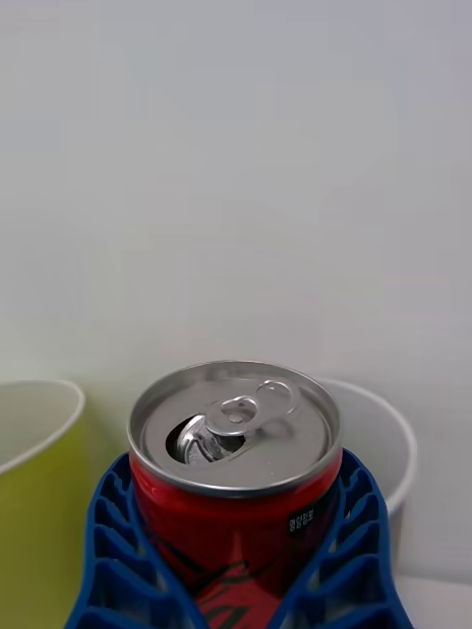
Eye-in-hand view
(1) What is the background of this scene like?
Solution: The background is a plain, pale wall or wall-like surface.
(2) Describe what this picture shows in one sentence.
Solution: Blue ridged gripper fingers are around an opened red drink can, with a yellow-green container and a white container behind it.
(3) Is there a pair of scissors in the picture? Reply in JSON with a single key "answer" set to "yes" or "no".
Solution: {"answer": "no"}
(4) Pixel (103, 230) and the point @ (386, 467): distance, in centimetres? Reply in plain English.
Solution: Approximately 33.0 cm.
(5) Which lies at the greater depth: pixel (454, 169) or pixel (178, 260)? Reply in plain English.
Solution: Farther: pixel (178, 260)
